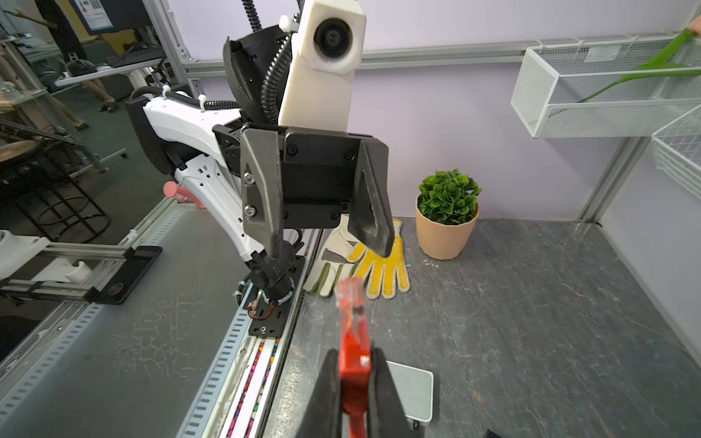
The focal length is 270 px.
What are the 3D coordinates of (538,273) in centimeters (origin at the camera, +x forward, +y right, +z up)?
(59.8, 41.9, -11.2)

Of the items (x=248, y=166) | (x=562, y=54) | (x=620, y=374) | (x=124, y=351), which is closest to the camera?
(x=248, y=166)

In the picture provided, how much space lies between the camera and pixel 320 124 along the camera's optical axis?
19.1 centimetres

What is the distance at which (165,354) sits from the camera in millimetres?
546

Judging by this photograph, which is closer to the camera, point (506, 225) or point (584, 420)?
point (584, 420)

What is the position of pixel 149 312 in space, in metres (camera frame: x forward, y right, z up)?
(0.616, -0.459, -0.199)

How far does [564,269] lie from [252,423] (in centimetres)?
68.9

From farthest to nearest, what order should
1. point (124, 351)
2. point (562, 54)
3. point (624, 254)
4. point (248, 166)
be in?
point (624, 254) → point (124, 351) → point (562, 54) → point (248, 166)

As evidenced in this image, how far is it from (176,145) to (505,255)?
0.705 m

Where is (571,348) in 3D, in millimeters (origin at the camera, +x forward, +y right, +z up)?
(484, 395, -216)

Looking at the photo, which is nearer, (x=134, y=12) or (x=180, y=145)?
(x=180, y=145)

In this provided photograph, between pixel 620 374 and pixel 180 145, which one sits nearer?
pixel 180 145

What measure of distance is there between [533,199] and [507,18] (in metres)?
0.423

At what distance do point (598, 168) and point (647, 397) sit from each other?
1.499ft

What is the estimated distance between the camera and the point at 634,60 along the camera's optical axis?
0.482m

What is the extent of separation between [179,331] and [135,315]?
0.426 feet

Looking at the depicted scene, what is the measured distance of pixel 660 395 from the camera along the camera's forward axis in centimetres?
42.4

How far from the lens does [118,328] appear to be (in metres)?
0.592

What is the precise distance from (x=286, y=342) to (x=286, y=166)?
0.469m

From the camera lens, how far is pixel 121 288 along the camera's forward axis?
0.655 meters

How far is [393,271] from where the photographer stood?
2.053 ft

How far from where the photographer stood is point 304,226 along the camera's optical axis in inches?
7.96

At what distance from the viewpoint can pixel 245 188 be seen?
17.2 cm
